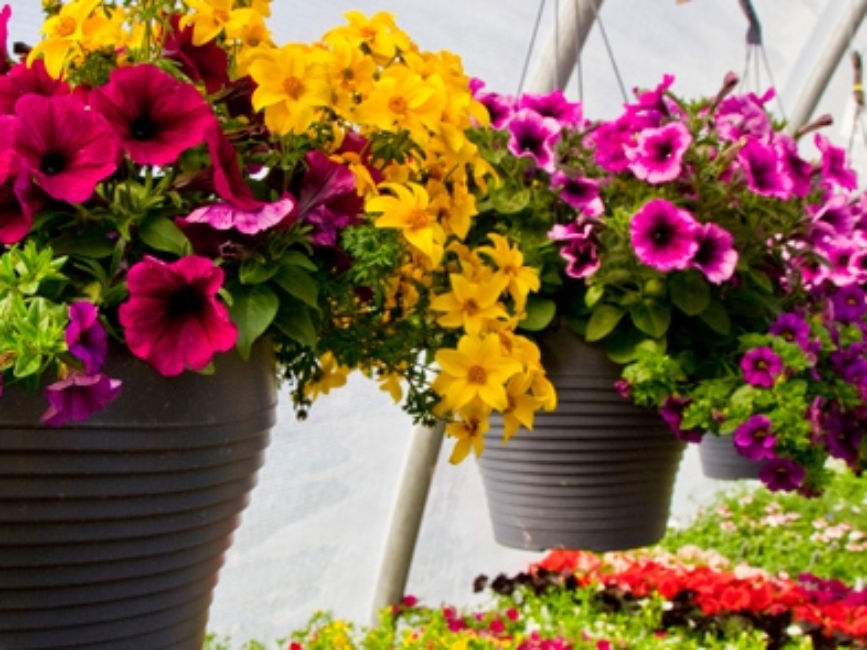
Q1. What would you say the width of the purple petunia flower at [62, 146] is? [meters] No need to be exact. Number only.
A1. 0.08

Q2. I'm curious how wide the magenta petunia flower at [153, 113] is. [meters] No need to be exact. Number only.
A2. 0.08

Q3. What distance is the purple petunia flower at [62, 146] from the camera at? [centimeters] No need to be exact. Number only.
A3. 113

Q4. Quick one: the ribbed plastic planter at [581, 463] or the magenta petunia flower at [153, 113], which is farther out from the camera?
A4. ribbed plastic planter

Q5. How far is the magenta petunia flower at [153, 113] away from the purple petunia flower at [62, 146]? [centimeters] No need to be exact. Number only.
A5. 7

